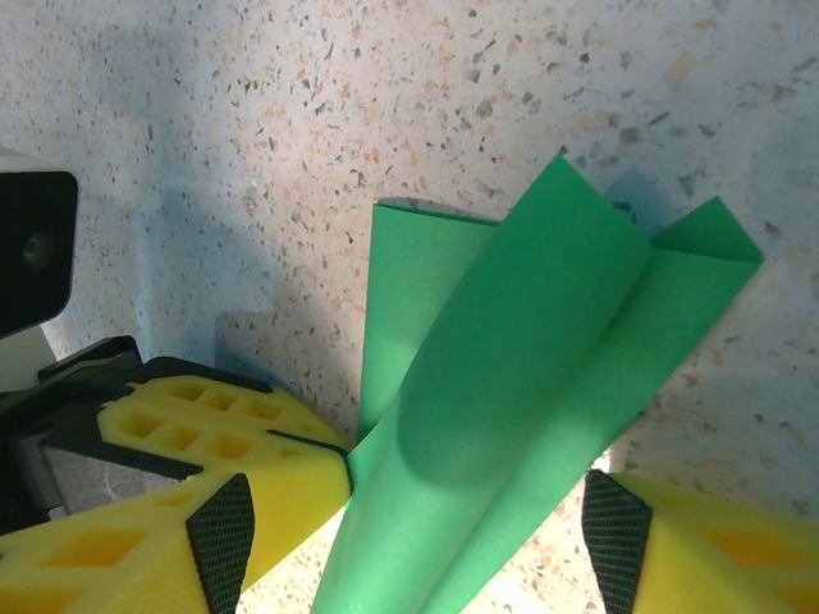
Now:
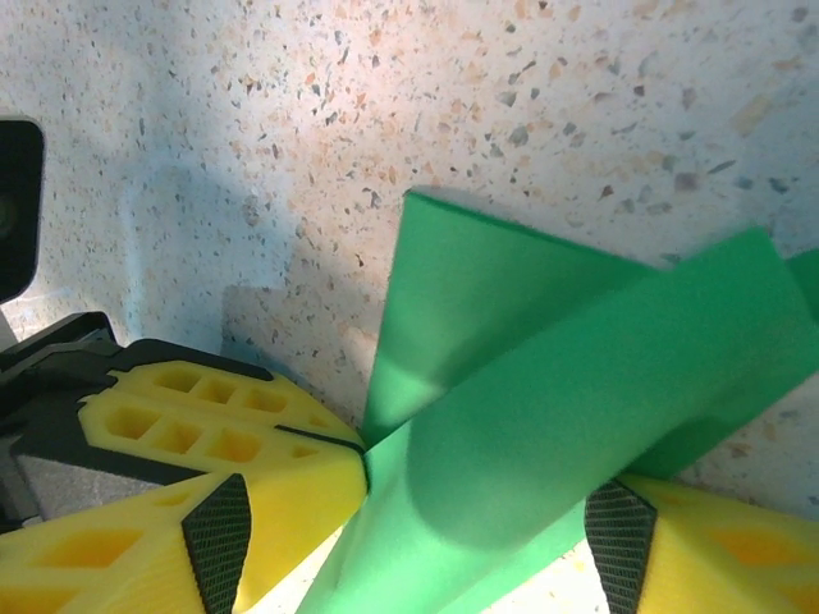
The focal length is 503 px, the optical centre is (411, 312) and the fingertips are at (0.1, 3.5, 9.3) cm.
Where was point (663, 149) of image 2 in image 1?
[608, 107]
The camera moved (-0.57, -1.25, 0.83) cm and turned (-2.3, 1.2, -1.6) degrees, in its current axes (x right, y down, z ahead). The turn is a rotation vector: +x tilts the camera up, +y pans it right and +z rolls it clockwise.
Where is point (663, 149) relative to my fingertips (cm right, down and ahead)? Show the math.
Match in image 1: (608, 107)
Lens distortion: small
With the camera's turn undone = (608, 107) rotated by (2.3, -1.2, 1.6) degrees = (605, 90)
Shift in y = 90 - 149 = -59 px
Pixels from centre = 90 - 312 = -222 px
Depth = (focal length * move down - pixels from centre * move ahead) / shift = (503 * (-1.25) - (-222) * 0.83) / (-59) = (-628.75 - (-184.26)) / (-59) = -444.49 / (-59) = 7.5 cm
Right of the camera = (x - centre x) * depth / focal length = (663 - 411) * 7.5 / 503 = 3.8 cm
Down from the camera = (y - centre y) * depth / focal length = (149 - 312) * 7.5 / 503 = -2.4 cm
Offset = (right, down, depth) - fingertips = (3.8, -2.4, 7.5) - (0.1, 3.5, 9.3) = (3.7, -5.9, -1.8) cm
Would closing now pinch that exact spot? no
